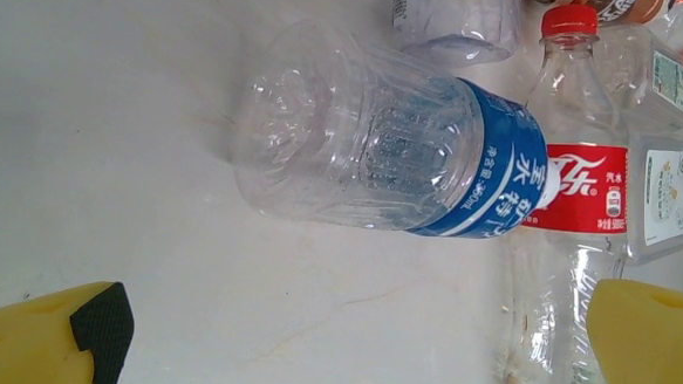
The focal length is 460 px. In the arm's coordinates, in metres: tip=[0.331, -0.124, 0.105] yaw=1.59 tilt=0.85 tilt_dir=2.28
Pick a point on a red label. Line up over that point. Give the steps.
Red label: pixel (589, 204)
Going straight down, the gripper lands at: (191, 244)
Gap right in the picture ~ 0.182 m
Gap up in the picture ~ 0.005 m
Picture right, in the arm's axes = (cos(yaw), sin(yaw)) = (cos(1.59), sin(1.59)) = (-0.019, 1.000)
Picture up, in the arm's axes = (-sin(yaw), cos(yaw)) = (-1.000, -0.019)
Move = gap right * picture right + gap up * picture up = 0.182 * (-0.019, 1.000) + 0.005 * (-1.000, -0.019) = (-0.008, 0.182) m
Target = tip + move = (0.331, -0.124) + (-0.008, 0.182) = (0.323, 0.058) m
Distance to move = sqrt((-0.008)**2 + 0.182**2) = 0.182 m
Already lined up (within 0.02 m)? 0.182 >= 0.02, so no
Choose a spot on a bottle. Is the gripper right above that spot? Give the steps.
Bottle: pixel (647, 77)
Going straight down, the gripper lands at: (191, 244)
Gap right in the picture ~ 0.256 m
Gap up in the picture ~ 0.076 m
Picture right, in the arm's axes = (cos(yaw), sin(yaw)) = (cos(1.59), sin(1.59)) = (-0.019, 1.000)
Picture up, in the arm's axes = (-sin(yaw), cos(yaw)) = (-1.000, -0.019)
Move = gap right * picture right + gap up * picture up = 0.256 * (-0.019, 1.000) + 0.076 * (-1.000, -0.019) = (-0.081, 0.255) m
Target = tip + move = (0.331, -0.124) + (-0.081, 0.255) = (0.250, 0.131) m
Distance to move = sqrt((-0.081)**2 + 0.255**2) = 0.268 m
Lined up (within 0.02 m)? 0.268 >= 0.02, so no
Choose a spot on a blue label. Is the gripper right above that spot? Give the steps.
Blue label: pixel (504, 192)
Going straight down, the gripper lands at: (191, 244)
Gap right in the picture ~ 0.097 m
Gap up in the picture ~ 0.016 m
Picture right, in the arm's axes = (cos(yaw), sin(yaw)) = (cos(1.59), sin(1.59)) = (-0.019, 1.000)
Picture up, in the arm's axes = (-sin(yaw), cos(yaw)) = (-1.000, -0.019)
Move = gap right * picture right + gap up * picture up = 0.097 * (-0.019, 1.000) + 0.016 * (-1.000, -0.019) = (-0.018, 0.097) m
Target = tip + move = (0.331, -0.124) + (-0.018, 0.097) = (0.313, -0.027) m
Distance to move = sqrt((-0.018)**2 + 0.097**2) = 0.099 m
Lined up (within 0.02 m)? 0.099 >= 0.02, so no
